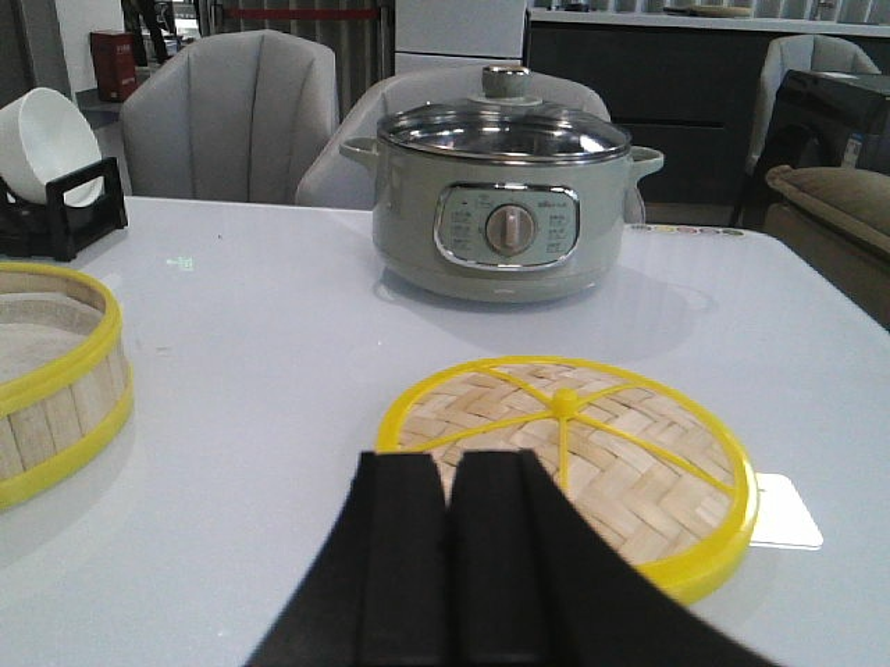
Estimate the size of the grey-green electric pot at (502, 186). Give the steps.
Actual size: about 25.3 cm
Edge pixels: (380, 122), (613, 264)
Size in the image = sqrt((613 - 380)^2 + (264 - 122)^2) = 273 px
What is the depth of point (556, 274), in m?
0.588
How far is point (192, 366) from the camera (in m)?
0.510
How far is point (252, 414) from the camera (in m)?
0.455
